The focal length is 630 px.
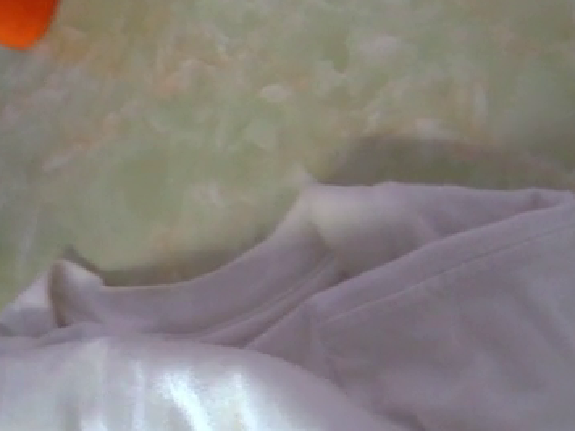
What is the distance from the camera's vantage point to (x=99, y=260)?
0.273 meters

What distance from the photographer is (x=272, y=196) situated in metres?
0.219

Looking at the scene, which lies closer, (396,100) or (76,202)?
(396,100)

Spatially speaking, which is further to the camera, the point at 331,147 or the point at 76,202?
the point at 76,202

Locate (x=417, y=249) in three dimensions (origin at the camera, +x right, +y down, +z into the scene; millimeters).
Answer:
(35, 9, 169)

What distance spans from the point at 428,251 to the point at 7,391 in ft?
0.514

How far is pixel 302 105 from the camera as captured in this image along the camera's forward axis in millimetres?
216

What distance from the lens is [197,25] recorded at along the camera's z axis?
253 mm

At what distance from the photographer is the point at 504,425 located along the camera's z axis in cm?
15.1

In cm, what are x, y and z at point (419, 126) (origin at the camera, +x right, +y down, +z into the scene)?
(3.9, -2.6, 18.7)

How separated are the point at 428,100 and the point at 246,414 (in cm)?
10.3

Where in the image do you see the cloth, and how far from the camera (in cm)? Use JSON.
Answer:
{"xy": [419, 347], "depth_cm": 16.6}

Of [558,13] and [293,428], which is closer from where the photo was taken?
[293,428]

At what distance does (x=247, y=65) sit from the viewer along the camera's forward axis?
0.233m

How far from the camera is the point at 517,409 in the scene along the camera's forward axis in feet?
0.493

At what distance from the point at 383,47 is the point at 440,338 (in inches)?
3.65

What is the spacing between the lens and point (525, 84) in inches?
6.65

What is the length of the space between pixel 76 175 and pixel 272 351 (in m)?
0.141
